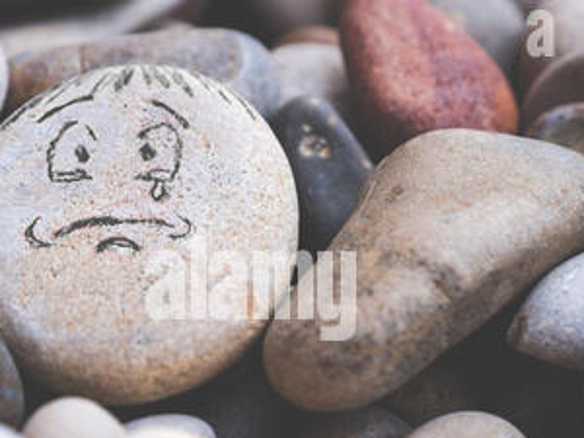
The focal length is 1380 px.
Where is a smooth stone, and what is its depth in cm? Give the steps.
Pixel: (148, 234)
Edges: (4, 335), (257, 117)
Apparent size = √((257 - 4)² + (335 - 117)²) = 334 px
Physical size ≈ 5.3 cm
Depth = focal length · physical size / apparent size = 1380 · 5.3 / 334 = 21.9 cm
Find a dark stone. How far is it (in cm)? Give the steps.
Pixel: (322, 168)
Edges: (312, 98), (328, 246)
Apparent size = √((328 - 312)² + (246 - 98)²) = 149 px
Physical size ≈ 2.6 cm
Depth = focal length · physical size / apparent size = 1380 · 2.6 / 149 = 24.1 cm
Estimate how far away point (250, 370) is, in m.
0.221
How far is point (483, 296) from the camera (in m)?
0.210
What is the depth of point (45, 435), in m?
0.185
